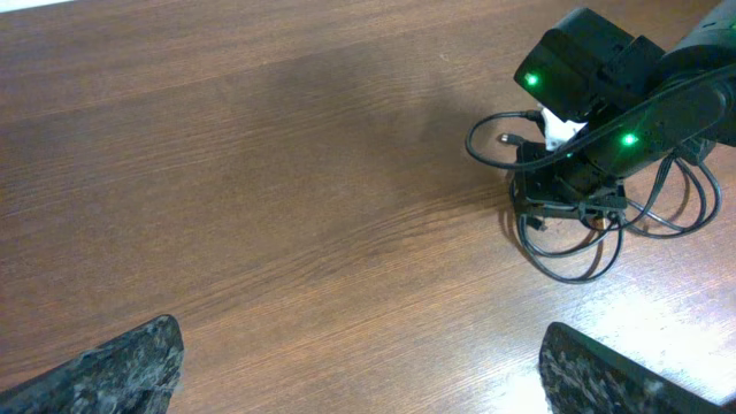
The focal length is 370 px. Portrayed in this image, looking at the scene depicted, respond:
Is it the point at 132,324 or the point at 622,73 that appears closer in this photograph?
the point at 622,73

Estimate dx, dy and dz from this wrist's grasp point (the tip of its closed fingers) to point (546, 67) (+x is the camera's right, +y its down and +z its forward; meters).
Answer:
(0.139, -0.143, 0.193)

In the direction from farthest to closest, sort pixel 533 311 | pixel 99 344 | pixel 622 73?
pixel 533 311, pixel 99 344, pixel 622 73

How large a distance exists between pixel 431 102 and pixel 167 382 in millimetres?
460

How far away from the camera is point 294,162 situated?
1.466ft

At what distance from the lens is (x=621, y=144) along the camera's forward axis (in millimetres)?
274

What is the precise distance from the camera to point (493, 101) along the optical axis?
504 millimetres

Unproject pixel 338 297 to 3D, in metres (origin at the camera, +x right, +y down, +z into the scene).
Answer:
(-0.034, 0.099, 0.415)

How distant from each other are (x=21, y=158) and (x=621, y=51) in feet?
1.923

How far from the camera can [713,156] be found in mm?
530

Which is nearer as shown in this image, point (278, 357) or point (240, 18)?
point (278, 357)

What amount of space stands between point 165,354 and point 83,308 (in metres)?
0.390

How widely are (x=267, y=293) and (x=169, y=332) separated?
0.331 metres

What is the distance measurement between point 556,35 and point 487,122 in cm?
22.4

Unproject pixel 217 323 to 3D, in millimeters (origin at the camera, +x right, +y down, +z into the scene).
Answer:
(-160, 123, 393)

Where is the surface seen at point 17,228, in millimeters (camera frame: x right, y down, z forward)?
(-371, 22, 390)

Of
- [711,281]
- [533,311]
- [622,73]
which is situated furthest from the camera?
[711,281]

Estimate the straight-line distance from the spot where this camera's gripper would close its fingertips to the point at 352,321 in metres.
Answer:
0.329

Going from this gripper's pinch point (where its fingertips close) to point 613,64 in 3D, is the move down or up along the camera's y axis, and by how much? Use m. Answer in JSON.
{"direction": "up", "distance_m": 0.135}

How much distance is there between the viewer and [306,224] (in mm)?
431

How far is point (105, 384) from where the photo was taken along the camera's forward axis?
0.066 meters

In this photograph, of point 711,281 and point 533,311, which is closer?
point 533,311

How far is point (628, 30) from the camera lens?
22.35 inches

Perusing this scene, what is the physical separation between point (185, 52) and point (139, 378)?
486 mm

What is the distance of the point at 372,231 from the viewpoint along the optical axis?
439mm

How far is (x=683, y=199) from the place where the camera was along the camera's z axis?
0.506 metres

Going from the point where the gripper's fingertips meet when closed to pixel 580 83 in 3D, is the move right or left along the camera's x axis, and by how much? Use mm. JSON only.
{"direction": "right", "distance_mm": 159}
